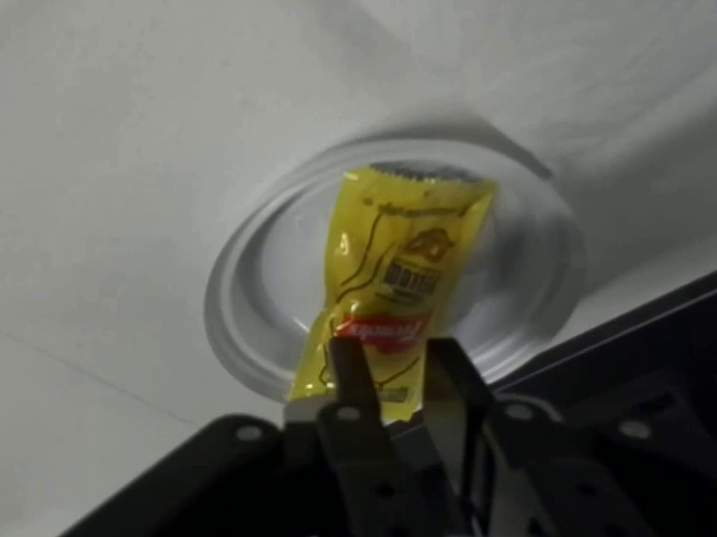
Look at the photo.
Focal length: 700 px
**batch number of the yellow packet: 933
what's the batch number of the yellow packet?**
933

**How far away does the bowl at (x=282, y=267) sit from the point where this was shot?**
18 cm

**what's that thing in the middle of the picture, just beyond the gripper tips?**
a yellow packet with a red label

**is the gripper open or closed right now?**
it's open, with a gap between the two fingers.

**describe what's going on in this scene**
a yellow packet with a red label sits in a round, pale dish on a whitish surface. a dark two-fingered gripper reaches in from the bottom, with its tips close to the packet. there's a dark area in the lower right corner.

